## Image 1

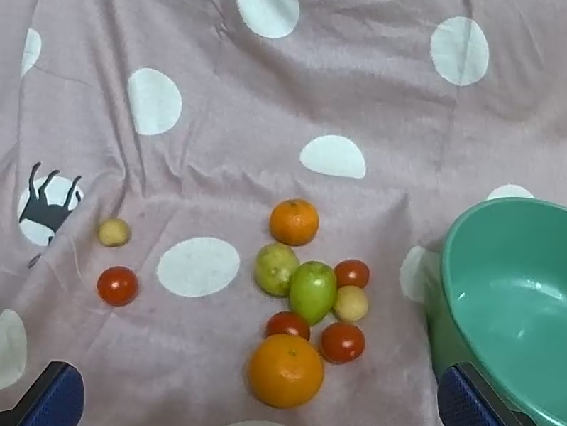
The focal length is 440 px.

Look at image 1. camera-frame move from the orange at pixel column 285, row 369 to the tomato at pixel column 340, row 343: 3.7 centimeters to the right, 0.7 centimeters up and 3.1 centimeters forward
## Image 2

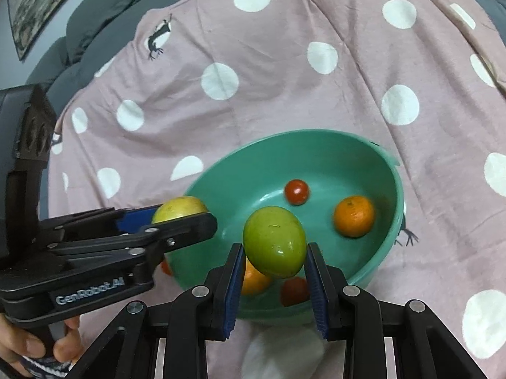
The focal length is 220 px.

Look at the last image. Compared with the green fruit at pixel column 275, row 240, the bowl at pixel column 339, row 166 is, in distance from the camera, farther.
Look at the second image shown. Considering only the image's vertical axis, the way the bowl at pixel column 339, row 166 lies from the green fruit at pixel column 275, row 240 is up.
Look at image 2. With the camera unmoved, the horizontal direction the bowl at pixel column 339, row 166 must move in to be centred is left.
